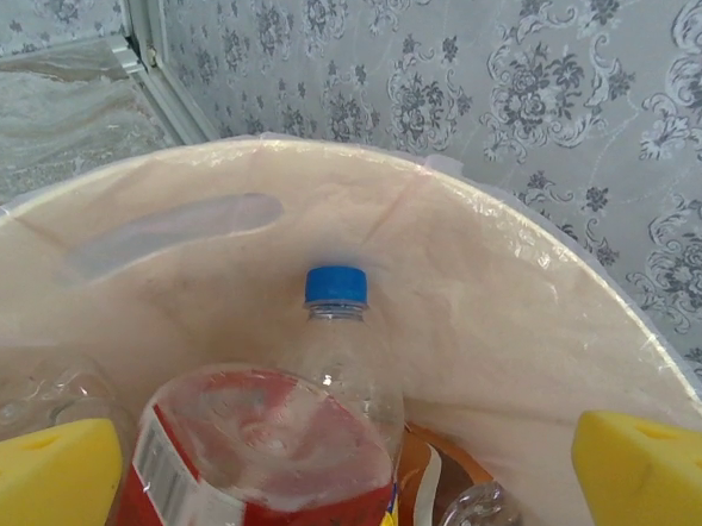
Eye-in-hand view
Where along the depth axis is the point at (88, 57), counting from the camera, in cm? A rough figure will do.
It's about 54 cm away.
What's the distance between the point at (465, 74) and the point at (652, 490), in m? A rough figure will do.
Looks like 0.24 m.
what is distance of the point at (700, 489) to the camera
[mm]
About 63 mm from the camera.
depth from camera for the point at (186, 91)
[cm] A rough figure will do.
That's 60 cm.
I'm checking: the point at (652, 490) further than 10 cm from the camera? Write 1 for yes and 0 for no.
0
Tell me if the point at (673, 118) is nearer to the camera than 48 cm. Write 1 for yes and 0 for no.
1
